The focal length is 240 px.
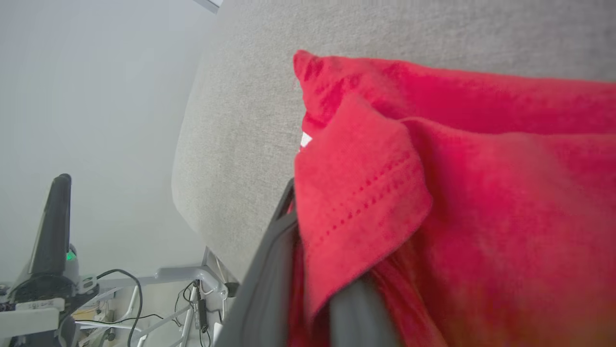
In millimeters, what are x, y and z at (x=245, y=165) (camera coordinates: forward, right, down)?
(246, -64, -6)

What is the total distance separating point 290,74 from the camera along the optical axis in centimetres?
21.3

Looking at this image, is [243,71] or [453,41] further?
[243,71]

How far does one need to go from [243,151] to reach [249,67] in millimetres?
104

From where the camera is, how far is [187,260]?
0.93m

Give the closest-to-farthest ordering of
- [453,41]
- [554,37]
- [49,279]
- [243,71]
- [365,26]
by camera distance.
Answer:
[554,37]
[453,41]
[365,26]
[49,279]
[243,71]

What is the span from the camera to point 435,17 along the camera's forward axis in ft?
0.41

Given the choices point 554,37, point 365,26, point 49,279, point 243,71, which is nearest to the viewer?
point 554,37

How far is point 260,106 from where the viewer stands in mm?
242

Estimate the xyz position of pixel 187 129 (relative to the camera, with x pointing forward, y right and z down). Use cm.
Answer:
(41.2, -21.0, -7.4)

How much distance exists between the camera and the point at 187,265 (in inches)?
37.30

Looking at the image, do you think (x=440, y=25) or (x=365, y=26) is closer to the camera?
(x=440, y=25)

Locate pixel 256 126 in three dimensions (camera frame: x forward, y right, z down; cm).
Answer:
(24.0, -5.1, -4.6)

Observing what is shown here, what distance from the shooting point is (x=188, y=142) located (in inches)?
15.55

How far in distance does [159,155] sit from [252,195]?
59.7 centimetres

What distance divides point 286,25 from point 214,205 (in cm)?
22.0

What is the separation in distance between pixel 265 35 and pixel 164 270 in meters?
0.99

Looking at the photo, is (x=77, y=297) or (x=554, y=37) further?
(x=77, y=297)

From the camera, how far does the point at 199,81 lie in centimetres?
41.5

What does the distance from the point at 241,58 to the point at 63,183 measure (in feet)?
0.76

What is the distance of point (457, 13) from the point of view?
11.8 centimetres

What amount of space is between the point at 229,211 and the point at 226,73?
19.2 centimetres

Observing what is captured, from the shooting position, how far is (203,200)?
318mm
